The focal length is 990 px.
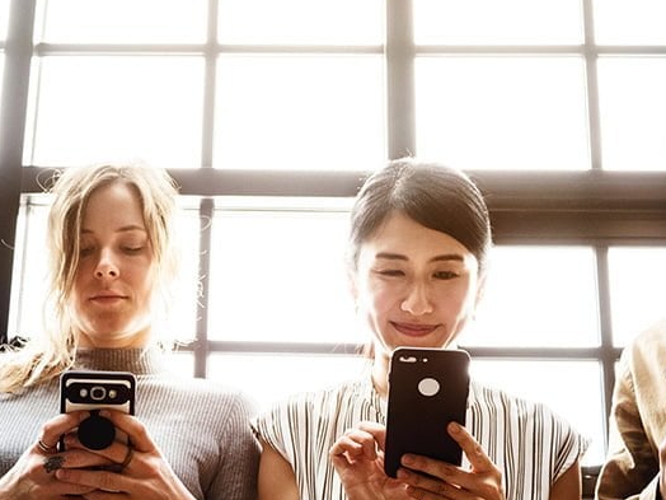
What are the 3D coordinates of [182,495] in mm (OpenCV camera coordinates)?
(-226, 367, 1477)

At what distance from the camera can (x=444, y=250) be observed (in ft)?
5.43

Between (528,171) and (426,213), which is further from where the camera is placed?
(528,171)

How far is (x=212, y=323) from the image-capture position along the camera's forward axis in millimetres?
2368

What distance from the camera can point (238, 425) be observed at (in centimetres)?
176

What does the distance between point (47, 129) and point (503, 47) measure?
1.20 meters

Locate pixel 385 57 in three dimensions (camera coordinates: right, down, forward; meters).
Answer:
(0.13, -0.48, 2.50)

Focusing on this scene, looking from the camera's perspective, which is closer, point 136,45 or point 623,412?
point 623,412

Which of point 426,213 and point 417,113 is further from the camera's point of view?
point 417,113

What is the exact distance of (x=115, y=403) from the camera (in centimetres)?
144

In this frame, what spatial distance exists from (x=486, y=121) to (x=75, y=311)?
1225 mm

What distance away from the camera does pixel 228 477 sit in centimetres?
170

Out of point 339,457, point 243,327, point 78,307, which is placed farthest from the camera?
point 243,327

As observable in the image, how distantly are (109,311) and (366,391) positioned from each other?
49 centimetres

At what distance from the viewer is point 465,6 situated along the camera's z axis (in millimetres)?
2662

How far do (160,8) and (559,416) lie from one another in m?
1.57

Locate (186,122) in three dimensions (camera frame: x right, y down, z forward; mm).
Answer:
(-379, -327, 2539)

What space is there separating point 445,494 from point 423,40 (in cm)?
150

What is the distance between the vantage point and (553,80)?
2.61 metres

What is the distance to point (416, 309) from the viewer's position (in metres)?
1.60

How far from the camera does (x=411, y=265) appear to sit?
1643mm

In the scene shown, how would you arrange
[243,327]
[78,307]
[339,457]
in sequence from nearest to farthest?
[339,457] → [78,307] → [243,327]

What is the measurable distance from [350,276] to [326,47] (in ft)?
3.35
